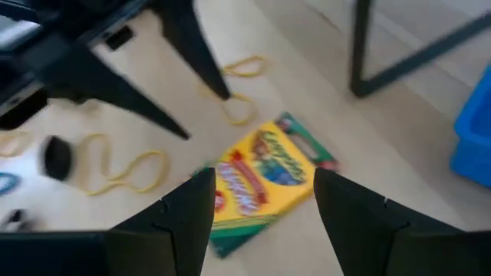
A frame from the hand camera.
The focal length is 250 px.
Distance from the claw tips to the blue basket at (471,158) is estimated at 12 cm.
